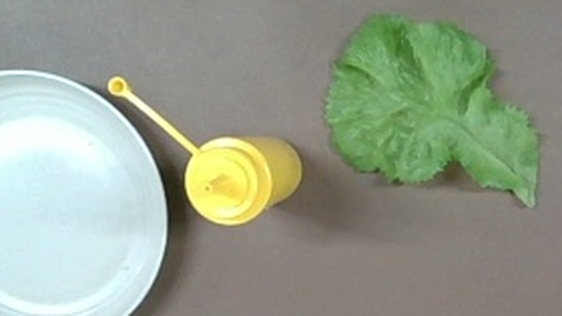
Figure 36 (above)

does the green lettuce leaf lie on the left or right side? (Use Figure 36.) Right.
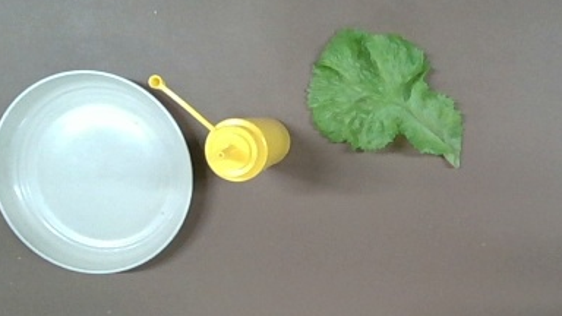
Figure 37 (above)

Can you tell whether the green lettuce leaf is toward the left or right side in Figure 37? Right.
